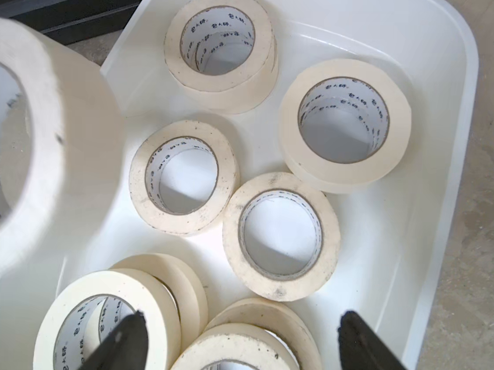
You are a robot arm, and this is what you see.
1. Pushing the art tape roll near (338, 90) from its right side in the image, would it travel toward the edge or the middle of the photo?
the middle
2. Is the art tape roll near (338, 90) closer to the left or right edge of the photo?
right
